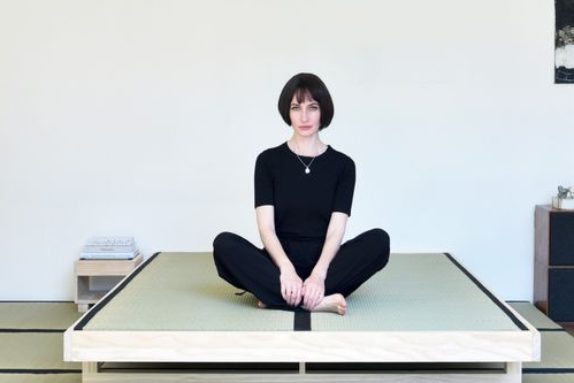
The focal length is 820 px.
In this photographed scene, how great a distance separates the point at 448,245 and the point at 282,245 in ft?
5.46

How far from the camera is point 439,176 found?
15.1ft

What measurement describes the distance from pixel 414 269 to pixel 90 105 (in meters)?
2.04

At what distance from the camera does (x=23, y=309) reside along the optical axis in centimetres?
450

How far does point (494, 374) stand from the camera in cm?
291

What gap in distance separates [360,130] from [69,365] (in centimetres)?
204

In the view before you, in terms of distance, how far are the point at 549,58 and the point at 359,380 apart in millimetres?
2449

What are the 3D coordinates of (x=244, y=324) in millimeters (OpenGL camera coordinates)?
(-146, -462, -2865)

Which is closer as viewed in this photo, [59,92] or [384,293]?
[384,293]

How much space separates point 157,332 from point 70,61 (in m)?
2.30

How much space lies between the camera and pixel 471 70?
14.9ft

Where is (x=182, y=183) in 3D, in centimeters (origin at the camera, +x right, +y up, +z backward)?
(-59, 5, -465)

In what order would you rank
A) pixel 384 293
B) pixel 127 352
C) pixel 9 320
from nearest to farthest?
pixel 127 352 < pixel 384 293 < pixel 9 320

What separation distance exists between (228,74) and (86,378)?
2.11 metres

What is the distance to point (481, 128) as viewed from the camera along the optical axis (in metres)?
4.56

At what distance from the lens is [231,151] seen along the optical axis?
462cm

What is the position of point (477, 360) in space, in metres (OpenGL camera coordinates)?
(0.65, -0.57, -2.76)

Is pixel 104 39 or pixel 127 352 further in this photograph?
pixel 104 39

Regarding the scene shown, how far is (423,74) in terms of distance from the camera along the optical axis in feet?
14.9

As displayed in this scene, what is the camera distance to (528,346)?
2.74m

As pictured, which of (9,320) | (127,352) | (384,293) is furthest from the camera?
(9,320)

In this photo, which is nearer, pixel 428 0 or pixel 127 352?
pixel 127 352

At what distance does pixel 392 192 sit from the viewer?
181 inches
